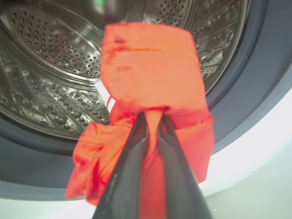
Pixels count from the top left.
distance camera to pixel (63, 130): 23.6 centimetres
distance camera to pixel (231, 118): 22.4 centimetres
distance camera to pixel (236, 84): 22.3 centimetres
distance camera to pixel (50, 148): 19.6 centimetres
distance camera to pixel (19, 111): 18.9 centimetres
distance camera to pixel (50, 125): 22.2 centimetres
